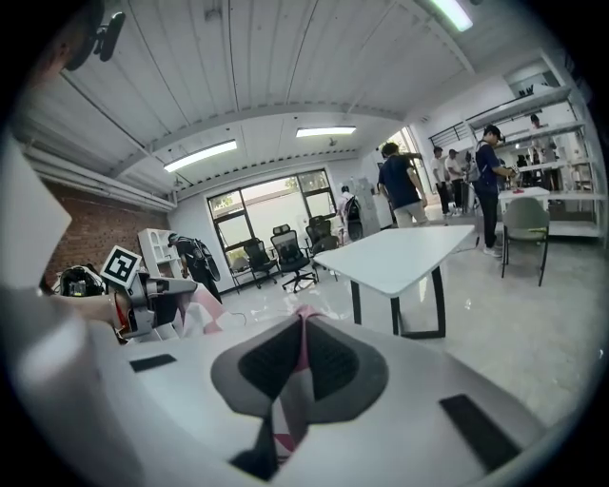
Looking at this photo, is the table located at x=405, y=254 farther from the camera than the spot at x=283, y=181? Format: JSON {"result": false}
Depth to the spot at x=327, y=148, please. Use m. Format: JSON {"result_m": 3.554}
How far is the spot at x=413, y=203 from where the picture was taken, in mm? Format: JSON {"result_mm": 1521}
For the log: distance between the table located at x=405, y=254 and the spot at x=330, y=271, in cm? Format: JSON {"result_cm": 220.2}
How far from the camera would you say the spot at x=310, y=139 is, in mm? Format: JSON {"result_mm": 2865}
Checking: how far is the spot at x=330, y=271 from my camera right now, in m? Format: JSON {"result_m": 2.698}
